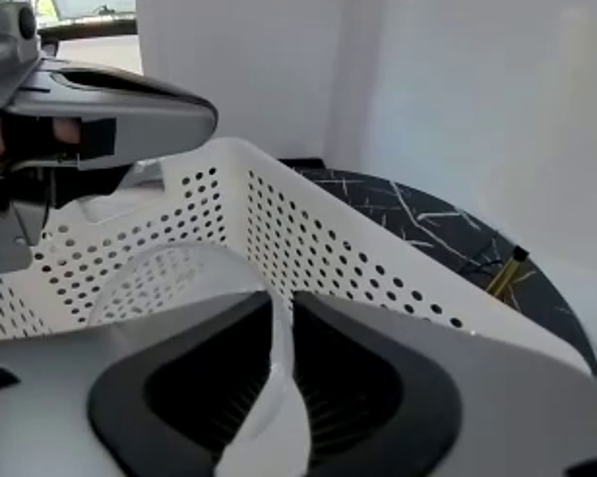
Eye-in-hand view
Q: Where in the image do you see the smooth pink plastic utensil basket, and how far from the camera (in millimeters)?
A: Smooth pink plastic utensil basket not visible.
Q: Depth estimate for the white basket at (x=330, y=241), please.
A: Roughly 250 mm.
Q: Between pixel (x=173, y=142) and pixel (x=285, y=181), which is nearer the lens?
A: Pixel (x=173, y=142).
